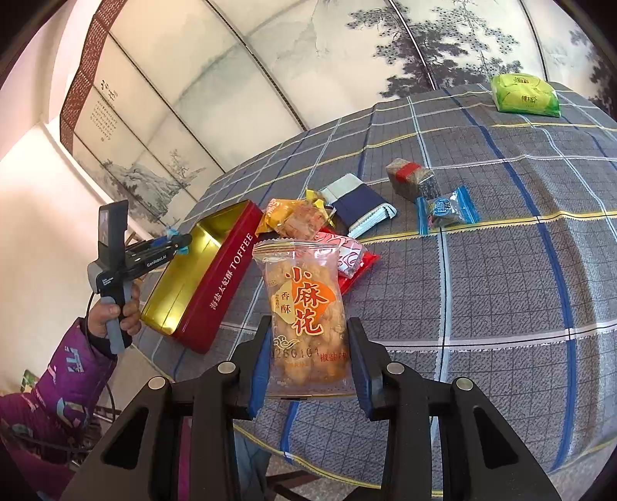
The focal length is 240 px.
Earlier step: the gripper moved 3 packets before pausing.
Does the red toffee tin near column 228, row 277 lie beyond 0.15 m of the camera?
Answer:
yes
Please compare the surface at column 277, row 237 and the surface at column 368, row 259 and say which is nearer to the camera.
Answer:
the surface at column 368, row 259
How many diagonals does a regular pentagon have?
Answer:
A regular pentagon has five diagonals.
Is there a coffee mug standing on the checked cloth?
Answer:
No, there is no coffee mug on the cloth.
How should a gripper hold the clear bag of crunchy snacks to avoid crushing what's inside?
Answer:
Gently, with light pressure.
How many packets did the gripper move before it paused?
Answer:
The gripper moved 3 packets before pausing.
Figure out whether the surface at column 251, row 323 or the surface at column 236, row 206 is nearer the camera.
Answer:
the surface at column 251, row 323
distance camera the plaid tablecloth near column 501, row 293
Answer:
0.134 m
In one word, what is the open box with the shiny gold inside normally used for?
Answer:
Storage
